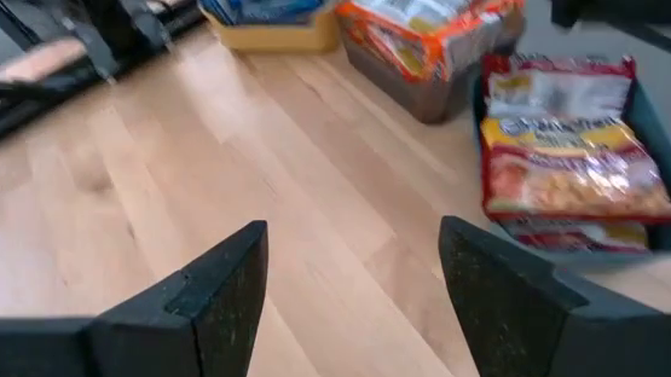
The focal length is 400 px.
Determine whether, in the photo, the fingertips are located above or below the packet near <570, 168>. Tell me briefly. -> The fingertips appear below the packet near <570, 168> in the photo.
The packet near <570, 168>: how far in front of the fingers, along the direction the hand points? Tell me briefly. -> The packet near <570, 168>: 21.3 centimeters.
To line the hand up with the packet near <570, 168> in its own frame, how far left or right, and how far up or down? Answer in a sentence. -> Move the gripper 20.3 centimeters right and 5.3 centimeters down.
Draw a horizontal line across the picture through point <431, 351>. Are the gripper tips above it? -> Yes.
